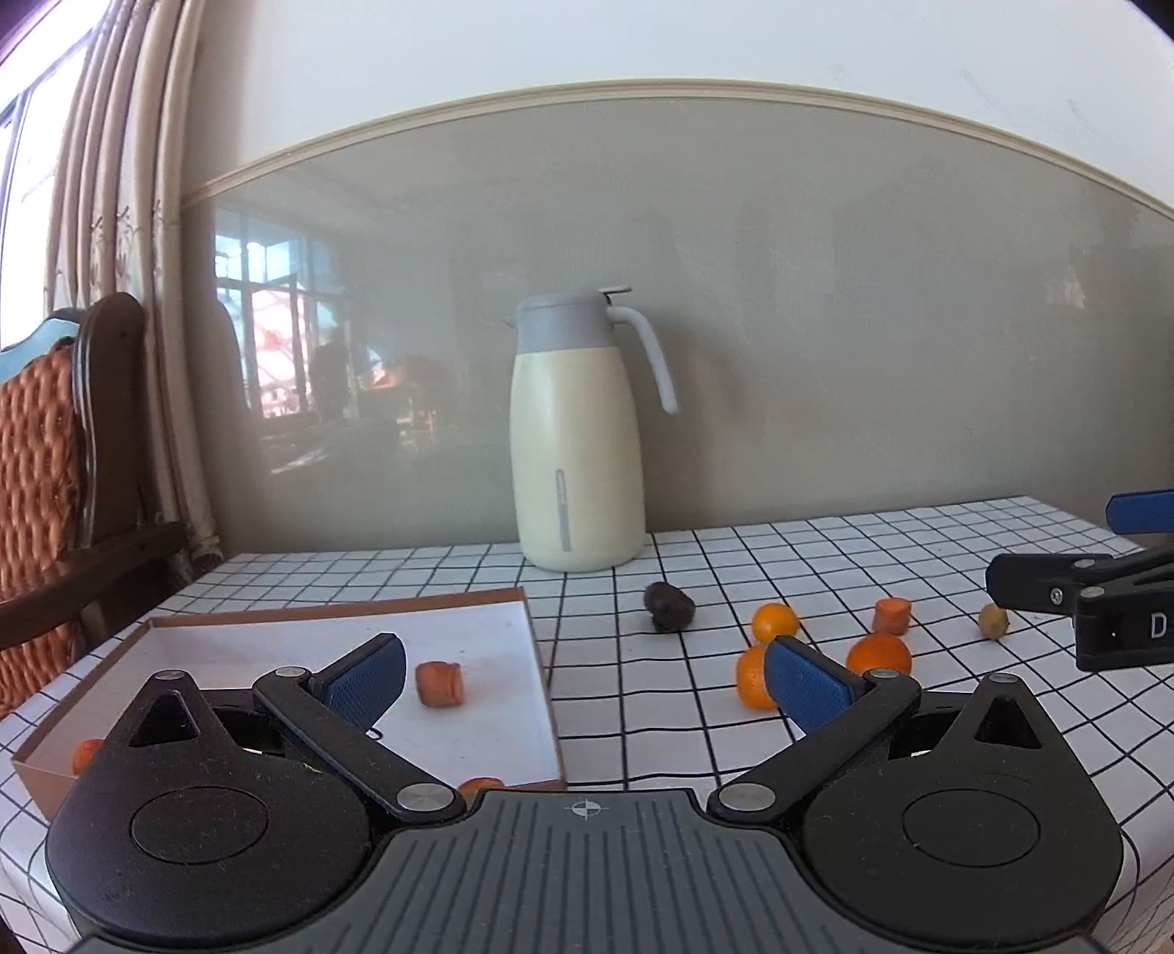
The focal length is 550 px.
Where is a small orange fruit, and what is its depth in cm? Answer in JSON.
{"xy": [748, 674], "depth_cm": 29.6}
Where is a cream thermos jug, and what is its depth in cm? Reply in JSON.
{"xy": [572, 409], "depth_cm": 50.8}
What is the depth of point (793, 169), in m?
0.56
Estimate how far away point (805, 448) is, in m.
0.65
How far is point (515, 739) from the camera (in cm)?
29.5
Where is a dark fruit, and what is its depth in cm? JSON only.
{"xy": [670, 607], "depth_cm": 40.1}
